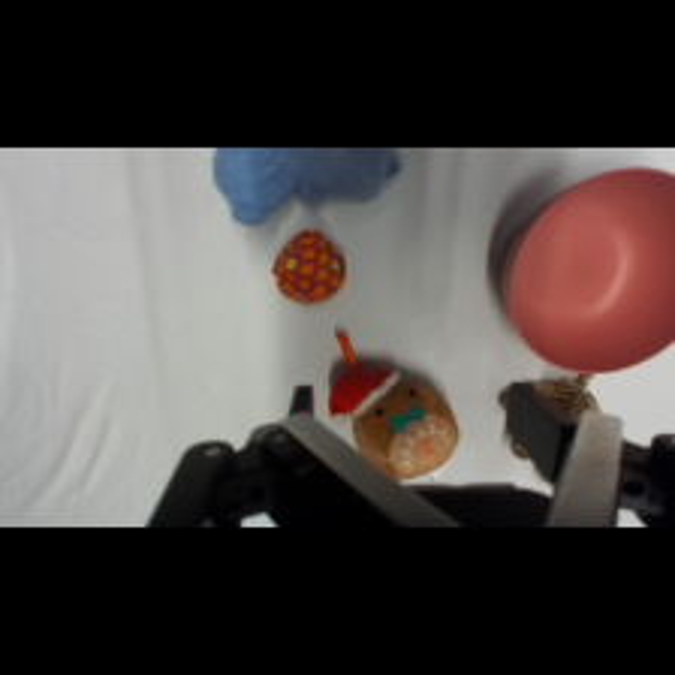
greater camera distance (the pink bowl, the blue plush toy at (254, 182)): pink bowl
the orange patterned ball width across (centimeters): 6.0
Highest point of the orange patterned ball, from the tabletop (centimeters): 5.3
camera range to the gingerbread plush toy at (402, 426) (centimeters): 33.9
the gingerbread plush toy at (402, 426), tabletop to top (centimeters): 8.3
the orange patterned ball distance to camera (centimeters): 31.9
